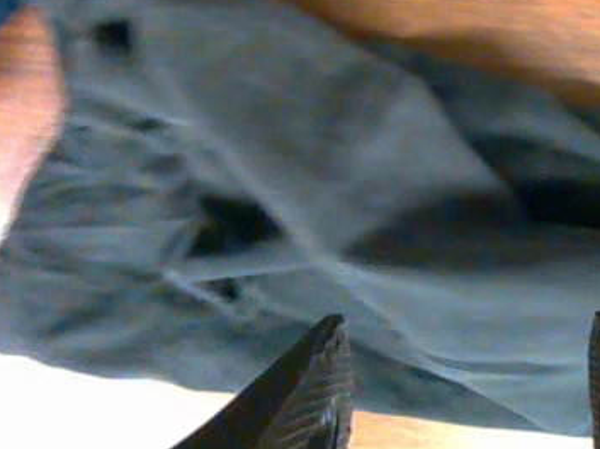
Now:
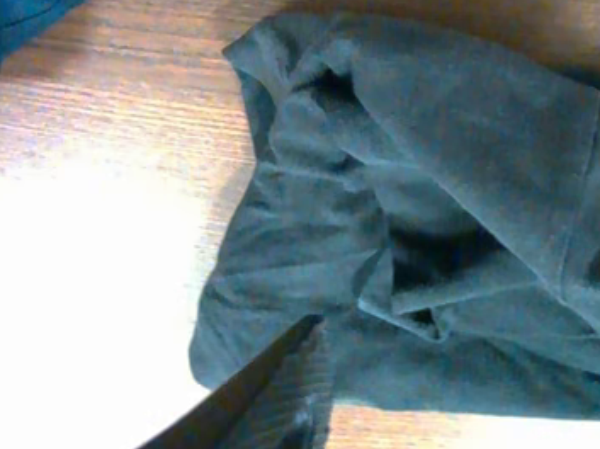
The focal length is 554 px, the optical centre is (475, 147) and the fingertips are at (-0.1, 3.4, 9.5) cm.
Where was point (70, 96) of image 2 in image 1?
[5, 114]
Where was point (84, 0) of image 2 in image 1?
[9, 18]
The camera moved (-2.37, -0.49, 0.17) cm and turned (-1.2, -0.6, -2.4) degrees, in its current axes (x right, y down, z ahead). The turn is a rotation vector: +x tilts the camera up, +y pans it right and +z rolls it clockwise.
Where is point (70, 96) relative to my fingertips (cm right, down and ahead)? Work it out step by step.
Match in image 1: (5, 114)
Lens distortion: small
With the camera's turn undone = (5, 114) rotated by (1.2, 0.6, 2.4) degrees = (16, 83)
Shift in x = 16 - 70 = -54 px
Pixels from centre = 16 - 475 = -459 px
Depth = (focal length * move right - pixels from centre * move ahead) / shift = (554 * (-2.37) - (-459) * 0.17) / (-54) = (-1312.98 - (-78.03)) / (-54) = -1234.95 / (-54) = 22.9 cm
Right of the camera ~ -17.0 cm
Down from the camera ~ -2.1 cm
From the fingertips = (right, down, depth) - fingertips = (-17.0, -2.1, 22.9) - (-0.1, 3.4, 9.5) = (-16.9, -5.5, 13.4) cm
Between the fingers? no
